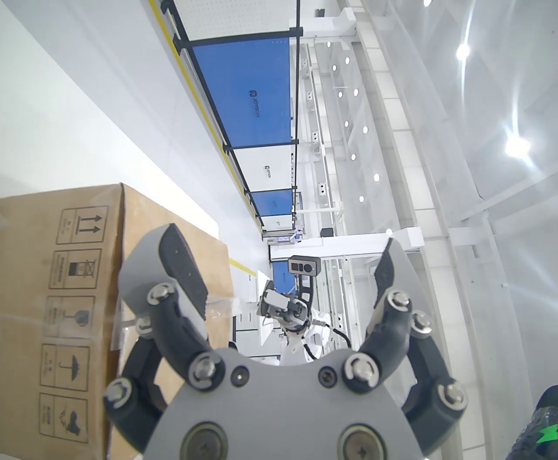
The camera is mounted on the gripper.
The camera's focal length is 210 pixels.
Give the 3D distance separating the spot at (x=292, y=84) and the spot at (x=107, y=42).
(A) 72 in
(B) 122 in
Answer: A
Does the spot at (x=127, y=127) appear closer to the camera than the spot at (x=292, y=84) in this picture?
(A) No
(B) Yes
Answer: B
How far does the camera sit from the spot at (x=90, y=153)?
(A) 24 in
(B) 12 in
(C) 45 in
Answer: B
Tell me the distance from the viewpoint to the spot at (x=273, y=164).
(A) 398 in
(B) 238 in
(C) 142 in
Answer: C
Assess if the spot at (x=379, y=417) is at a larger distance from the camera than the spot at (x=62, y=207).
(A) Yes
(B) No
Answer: B
